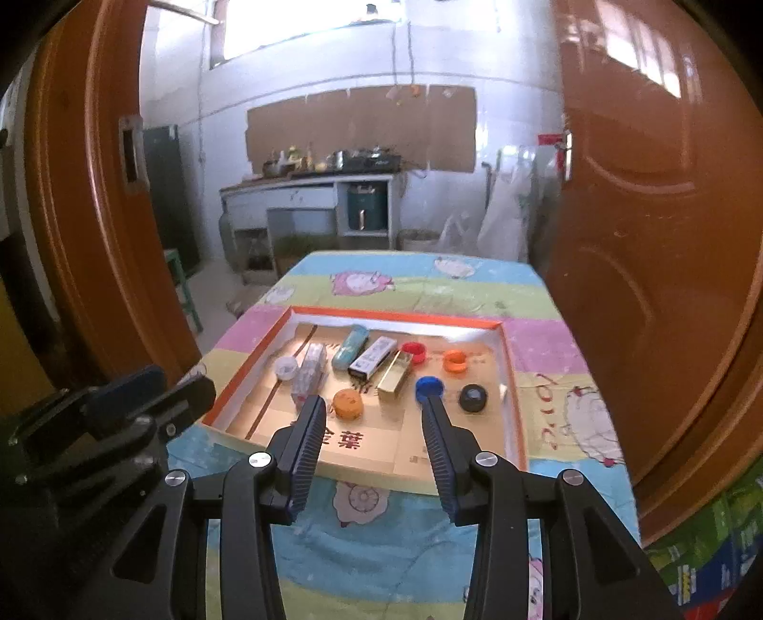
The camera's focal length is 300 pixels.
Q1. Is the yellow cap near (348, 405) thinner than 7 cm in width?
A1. Yes

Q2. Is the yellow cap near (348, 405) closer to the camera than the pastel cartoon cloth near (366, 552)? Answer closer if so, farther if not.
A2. Farther

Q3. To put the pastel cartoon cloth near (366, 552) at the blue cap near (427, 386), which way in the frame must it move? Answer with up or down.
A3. Up

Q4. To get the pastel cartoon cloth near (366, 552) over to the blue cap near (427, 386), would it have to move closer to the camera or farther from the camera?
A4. Farther

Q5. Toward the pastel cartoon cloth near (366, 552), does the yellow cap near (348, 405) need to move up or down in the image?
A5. Down

